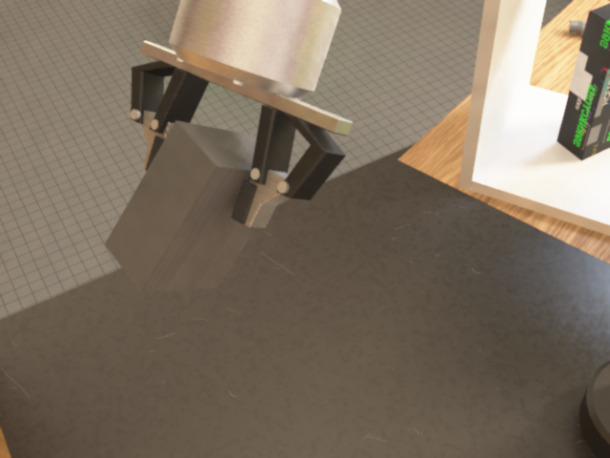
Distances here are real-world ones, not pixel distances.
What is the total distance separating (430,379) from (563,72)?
0.489m

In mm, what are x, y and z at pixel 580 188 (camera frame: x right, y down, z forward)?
(284, -42, 814)

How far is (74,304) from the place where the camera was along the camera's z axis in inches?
29.54

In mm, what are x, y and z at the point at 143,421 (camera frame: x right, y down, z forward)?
(-135, 161, 661)

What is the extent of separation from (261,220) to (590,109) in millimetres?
580

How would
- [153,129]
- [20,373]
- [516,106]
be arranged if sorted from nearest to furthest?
[153,129]
[20,373]
[516,106]

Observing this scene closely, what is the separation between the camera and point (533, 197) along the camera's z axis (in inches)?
31.78

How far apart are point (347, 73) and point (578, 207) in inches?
56.67

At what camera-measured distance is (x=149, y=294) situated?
0.756 metres

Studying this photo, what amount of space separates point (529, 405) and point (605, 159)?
31.7cm

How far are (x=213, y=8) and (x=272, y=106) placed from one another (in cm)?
4.4

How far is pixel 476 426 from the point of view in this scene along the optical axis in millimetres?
647

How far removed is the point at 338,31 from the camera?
7.592ft

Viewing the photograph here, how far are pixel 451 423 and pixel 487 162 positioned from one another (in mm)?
312

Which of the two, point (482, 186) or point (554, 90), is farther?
point (554, 90)

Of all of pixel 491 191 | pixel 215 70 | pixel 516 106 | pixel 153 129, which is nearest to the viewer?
pixel 215 70

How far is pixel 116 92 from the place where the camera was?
7.049ft

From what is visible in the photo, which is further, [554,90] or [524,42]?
[554,90]

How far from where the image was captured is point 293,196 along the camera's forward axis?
30.5 cm

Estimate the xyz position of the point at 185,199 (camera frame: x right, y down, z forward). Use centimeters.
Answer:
(-4.8, -1.2, 31.5)

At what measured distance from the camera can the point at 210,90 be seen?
84.22 inches

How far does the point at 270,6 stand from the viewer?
11.61 inches
